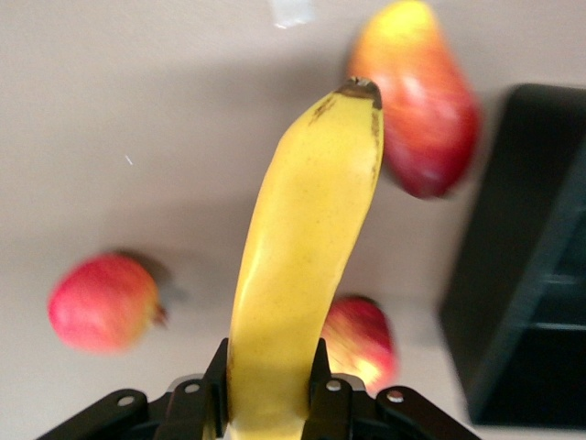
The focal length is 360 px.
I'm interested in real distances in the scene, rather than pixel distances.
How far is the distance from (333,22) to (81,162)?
0.212 metres

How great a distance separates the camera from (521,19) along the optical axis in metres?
0.223

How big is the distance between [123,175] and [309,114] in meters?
0.217

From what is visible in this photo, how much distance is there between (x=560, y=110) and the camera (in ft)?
0.596

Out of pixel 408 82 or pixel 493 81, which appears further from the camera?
pixel 493 81

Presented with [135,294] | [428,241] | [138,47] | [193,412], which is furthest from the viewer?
[428,241]

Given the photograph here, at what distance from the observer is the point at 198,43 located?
0.230 m

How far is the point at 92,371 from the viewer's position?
39.4 cm

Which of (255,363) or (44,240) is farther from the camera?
(44,240)

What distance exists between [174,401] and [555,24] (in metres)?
0.295

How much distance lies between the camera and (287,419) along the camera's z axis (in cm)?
12.6

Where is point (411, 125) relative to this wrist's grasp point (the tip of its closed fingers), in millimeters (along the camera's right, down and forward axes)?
(75, -118, 35)

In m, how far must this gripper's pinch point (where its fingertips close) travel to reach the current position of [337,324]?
0.140

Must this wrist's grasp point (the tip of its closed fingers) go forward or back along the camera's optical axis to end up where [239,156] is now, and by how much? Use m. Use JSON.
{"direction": "forward", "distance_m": 0.103}

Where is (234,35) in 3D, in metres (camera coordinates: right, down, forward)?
(-0.039, -0.122, 0.228)

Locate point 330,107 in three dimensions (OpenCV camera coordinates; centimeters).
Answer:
(1.1, -3.6, 10.9)

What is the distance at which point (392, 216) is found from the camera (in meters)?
0.293

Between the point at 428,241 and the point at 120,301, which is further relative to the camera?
the point at 428,241

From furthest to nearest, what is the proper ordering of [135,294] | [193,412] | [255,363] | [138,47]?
[135,294], [138,47], [255,363], [193,412]

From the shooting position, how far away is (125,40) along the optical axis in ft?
0.755

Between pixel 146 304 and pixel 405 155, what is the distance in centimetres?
22.9

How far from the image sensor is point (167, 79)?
24.2 cm

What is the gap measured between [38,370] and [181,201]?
290mm

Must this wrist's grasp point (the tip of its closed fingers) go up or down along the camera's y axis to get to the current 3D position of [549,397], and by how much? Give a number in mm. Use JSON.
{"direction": "down", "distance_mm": 80}

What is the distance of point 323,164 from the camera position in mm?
107

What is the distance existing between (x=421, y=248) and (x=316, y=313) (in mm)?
216

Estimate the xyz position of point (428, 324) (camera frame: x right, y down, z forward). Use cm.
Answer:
(13.3, 10.1, 35.3)
